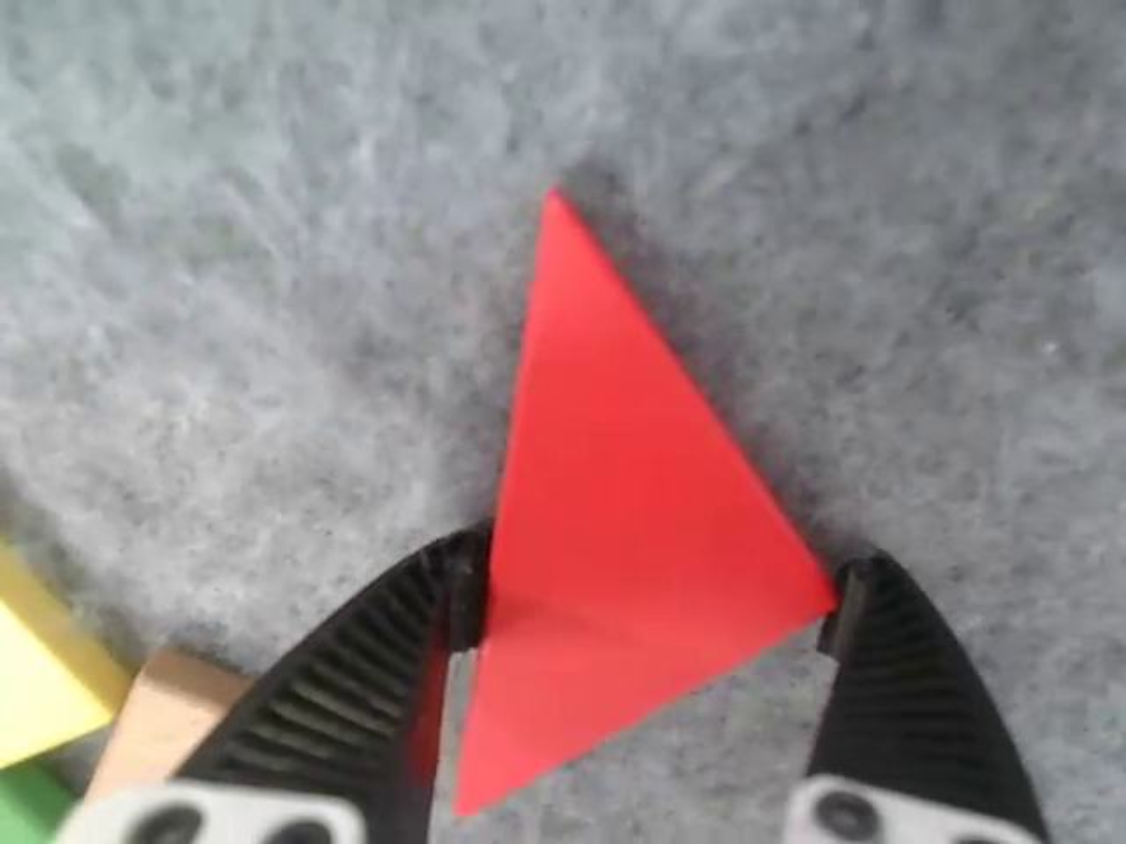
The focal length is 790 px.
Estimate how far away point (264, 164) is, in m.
0.096
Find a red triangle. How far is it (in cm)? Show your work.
Location: (651, 567)
Edges: (500, 502), (807, 548)
Apparent span = √((807 - 500)² + (548 - 502)²) = 310 px
Real span ≈ 4.1 cm
Distance from the camera = focal length · real span / apparent span = 790 · 4.1 / 310 = 10.4 cm
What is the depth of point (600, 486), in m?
0.103
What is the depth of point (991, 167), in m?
0.094
